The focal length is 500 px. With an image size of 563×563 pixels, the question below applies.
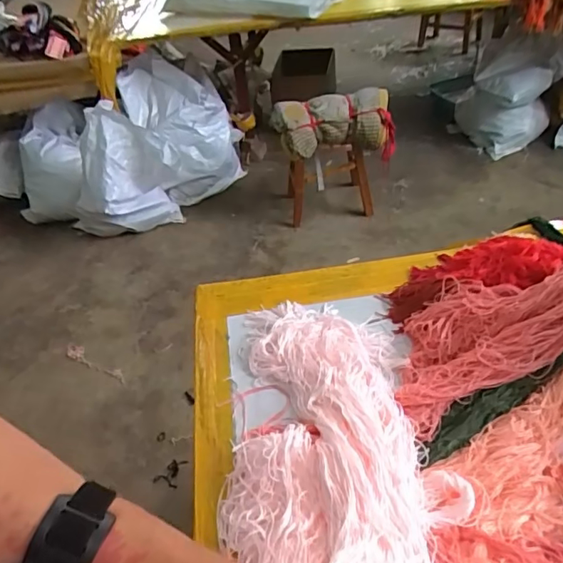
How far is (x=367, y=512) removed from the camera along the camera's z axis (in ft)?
1.539

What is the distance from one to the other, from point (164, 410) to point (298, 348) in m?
0.871

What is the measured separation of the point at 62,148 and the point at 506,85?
1.931 meters

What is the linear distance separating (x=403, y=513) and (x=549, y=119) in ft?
8.153

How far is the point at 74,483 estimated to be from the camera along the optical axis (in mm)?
301

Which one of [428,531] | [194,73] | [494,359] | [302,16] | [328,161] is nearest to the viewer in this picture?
[428,531]

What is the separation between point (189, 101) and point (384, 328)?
164.4 cm

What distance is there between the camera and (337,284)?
806mm

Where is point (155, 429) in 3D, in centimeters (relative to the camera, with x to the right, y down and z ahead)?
(-35.1, 41.3, 140.9)

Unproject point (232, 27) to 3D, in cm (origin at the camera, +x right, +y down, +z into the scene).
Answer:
(-16.2, -84.3, 167.3)

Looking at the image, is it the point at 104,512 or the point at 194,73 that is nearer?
the point at 104,512

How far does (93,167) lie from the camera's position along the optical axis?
70.92 inches

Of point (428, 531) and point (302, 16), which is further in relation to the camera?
point (302, 16)

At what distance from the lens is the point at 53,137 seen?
7.012ft

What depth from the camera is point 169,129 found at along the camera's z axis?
6.817 ft

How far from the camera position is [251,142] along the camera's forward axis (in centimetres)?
229.4

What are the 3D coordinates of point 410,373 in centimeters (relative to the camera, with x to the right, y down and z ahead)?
(16.5, 11.7, 64.4)

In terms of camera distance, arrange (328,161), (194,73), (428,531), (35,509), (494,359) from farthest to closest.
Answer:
(194,73) > (328,161) > (494,359) > (428,531) > (35,509)

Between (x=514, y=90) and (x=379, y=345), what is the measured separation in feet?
6.550

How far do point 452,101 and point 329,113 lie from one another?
3.557 feet

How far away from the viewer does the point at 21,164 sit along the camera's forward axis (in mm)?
2143

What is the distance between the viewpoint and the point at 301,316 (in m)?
0.734

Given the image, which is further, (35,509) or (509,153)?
(509,153)
